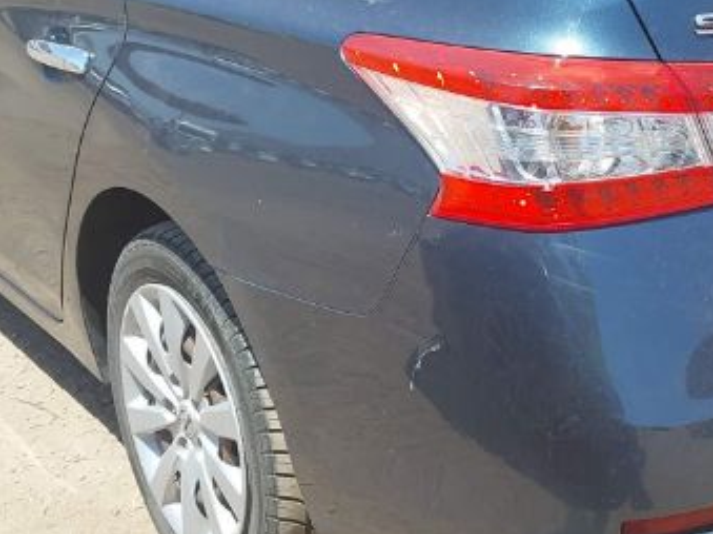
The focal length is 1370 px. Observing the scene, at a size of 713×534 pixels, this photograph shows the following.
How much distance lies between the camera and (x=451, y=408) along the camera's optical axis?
194cm

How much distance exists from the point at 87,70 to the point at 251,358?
0.68 m

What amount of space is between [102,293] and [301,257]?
969mm

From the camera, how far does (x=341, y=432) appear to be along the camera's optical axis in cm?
215

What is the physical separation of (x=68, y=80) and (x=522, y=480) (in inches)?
52.3

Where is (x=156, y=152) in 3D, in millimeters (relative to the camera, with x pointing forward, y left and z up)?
(2441, 348, 203)

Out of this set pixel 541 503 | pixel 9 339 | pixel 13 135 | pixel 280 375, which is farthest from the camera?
pixel 9 339

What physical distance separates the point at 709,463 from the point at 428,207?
0.51 meters

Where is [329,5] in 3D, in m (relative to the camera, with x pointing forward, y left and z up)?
(2.06, 0.04, 0.40)

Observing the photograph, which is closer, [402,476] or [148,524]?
[402,476]

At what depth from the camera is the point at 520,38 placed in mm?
1806

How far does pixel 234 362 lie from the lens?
7.88ft

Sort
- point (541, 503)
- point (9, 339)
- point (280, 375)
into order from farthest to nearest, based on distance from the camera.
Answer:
point (9, 339) > point (280, 375) > point (541, 503)

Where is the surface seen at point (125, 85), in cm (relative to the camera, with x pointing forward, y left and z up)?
(252, 42, 33)

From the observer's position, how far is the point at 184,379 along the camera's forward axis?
2.64 metres

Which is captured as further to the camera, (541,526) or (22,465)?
(22,465)

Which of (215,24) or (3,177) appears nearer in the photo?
(215,24)

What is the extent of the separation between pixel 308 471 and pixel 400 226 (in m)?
0.53

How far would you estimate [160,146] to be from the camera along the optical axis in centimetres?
243

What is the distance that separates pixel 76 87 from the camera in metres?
2.70

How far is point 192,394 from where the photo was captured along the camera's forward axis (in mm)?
2619

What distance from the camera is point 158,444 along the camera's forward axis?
111 inches

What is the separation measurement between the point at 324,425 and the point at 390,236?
380 mm
